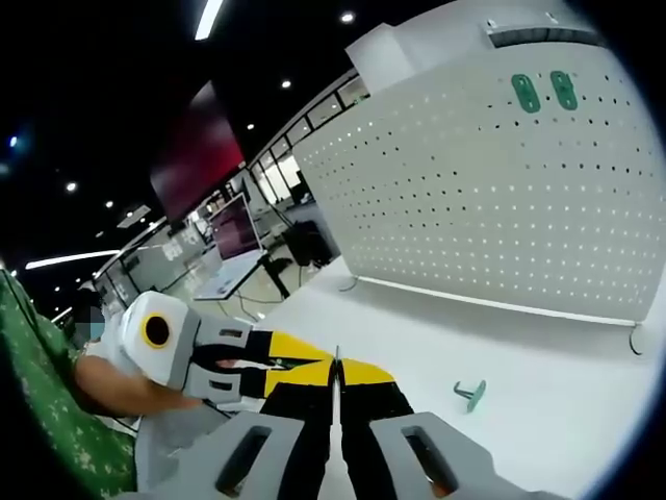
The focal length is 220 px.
> Where along the depth axis is point 317,186, counting from the camera? No need to be exact. Answer in a sentence.
Measured from the camera, point 317,186 is 482mm away.
> closer one? point 475,361 / point 359,88
Answer in a sentence.
Point 475,361 and point 359,88 differ in depth, and the closer of them is point 475,361.
> How far away from the viewer does point 196,243 sit? No need to be exact. Answer in a sentence.
Point 196,243 sits 5668mm from the camera.
> Along the viewing direction, how far away is point 278,230? No need to be exact. Answer in a sentence.
In camera coordinates, point 278,230 has a depth of 4942mm.
> how far away is point 421,204 from the camera in this shot
No need to be exact. Answer in a sentence.
The z-distance from the camera to point 421,204 is 317mm.
> Tell me the distance from the viewpoint to point 436,318. No need to be exact. Answer in a sentence.
Point 436,318 appears at a camera distance of 352mm.
> What's the as-the-crow-flies distance from point 278,230 to point 475,361? No need to be exact. Answer in a sentence.
distance from point 278,230 to point 475,361 is roughly 5006mm
> Roughly how far is point 436,318 from point 359,88 in the actual scene? No need to be exact. Answer in a sentence.
A string stretched from point 436,318 to point 359,88 would measure 3838mm.
